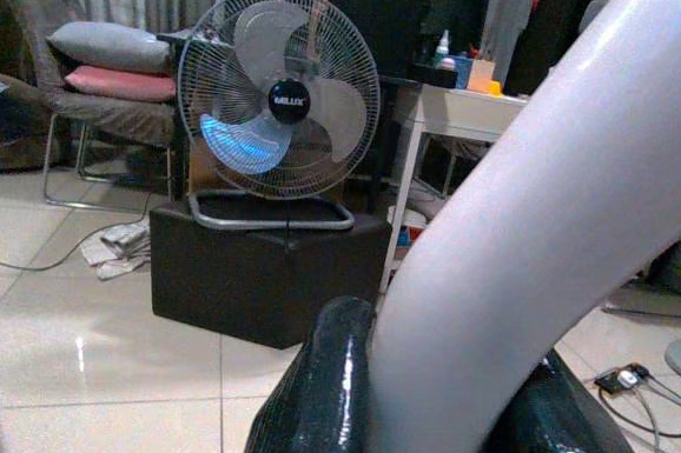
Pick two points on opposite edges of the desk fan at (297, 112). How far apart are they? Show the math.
Physical span: about 42.6 cm
Edge pixels: (180, 112), (377, 112)
Span in the image = 377 - 180 = 197 px
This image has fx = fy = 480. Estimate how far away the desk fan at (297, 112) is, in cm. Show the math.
Distance from the camera = focal length * physical span / span in the image = 480 * 42.6 / 197 = 103.8 cm
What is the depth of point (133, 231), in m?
1.377
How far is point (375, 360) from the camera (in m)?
0.069
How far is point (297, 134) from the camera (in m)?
1.057
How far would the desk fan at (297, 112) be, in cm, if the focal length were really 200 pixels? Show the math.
Distance from the camera = focal length * physical span / span in the image = 200 * 42.6 / 197 = 43.2 cm
